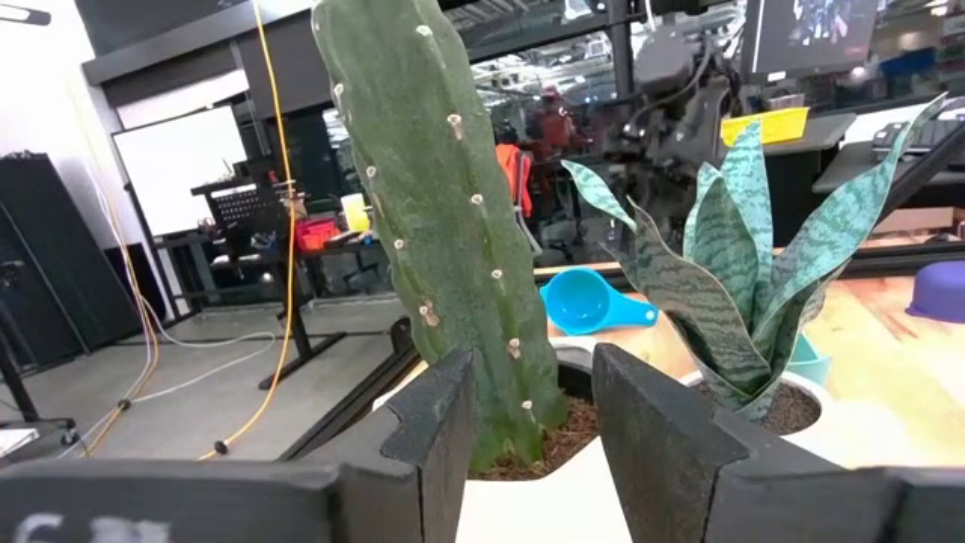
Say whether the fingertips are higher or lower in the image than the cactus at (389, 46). Lower
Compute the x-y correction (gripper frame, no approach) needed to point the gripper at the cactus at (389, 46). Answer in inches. Left: 1.8 in, up: 2.9 in
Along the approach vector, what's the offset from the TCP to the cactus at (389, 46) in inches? ~3.9 in
